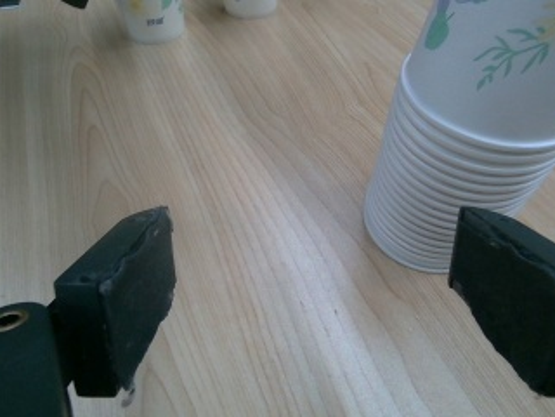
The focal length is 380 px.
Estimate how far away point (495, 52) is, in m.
0.114
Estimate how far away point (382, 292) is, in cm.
19.9
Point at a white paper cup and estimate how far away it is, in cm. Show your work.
Position in the image: (143, 26)
Endpoints: (125, 21), (182, 21)
Size in pixels = 182 - 125 = 57 px
Actual size ≈ 4.9 cm
Depth = focal length * actual size / size in pixels = 380 * 4.9 / 57 = 32.7 cm
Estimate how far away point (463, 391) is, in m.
0.170
